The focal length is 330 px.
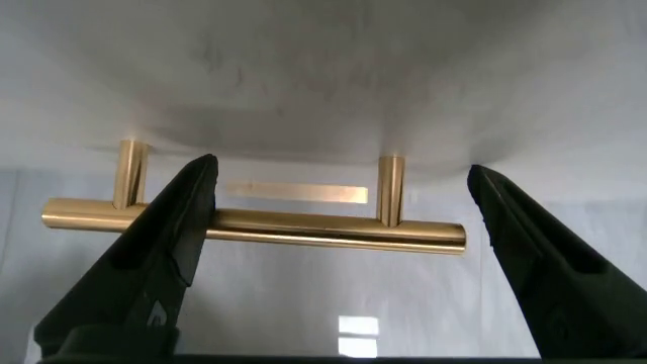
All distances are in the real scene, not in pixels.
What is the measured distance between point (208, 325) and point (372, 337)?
0.253 meters

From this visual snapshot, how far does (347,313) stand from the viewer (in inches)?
19.76

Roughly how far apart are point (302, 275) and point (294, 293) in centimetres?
3.1

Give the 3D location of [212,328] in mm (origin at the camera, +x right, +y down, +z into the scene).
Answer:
(-168, 229, 511)

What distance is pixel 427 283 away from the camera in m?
0.496

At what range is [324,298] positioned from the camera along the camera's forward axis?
50.3 centimetres

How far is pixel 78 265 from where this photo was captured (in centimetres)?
50.2

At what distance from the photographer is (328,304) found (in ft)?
1.652

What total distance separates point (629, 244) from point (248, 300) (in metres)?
0.592

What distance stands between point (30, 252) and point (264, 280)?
359mm

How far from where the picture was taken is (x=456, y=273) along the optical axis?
497mm

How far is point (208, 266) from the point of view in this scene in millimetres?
506

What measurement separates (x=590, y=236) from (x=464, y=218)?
7.92 inches

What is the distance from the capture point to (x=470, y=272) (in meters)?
0.497

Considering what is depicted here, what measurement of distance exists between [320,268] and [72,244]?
38.2 cm

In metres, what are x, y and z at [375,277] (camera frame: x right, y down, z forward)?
(0.082, 0.147, 0.499)

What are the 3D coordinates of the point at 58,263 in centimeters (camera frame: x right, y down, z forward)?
(-40.1, 12.7, 50.2)

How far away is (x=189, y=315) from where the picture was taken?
50.9 centimetres
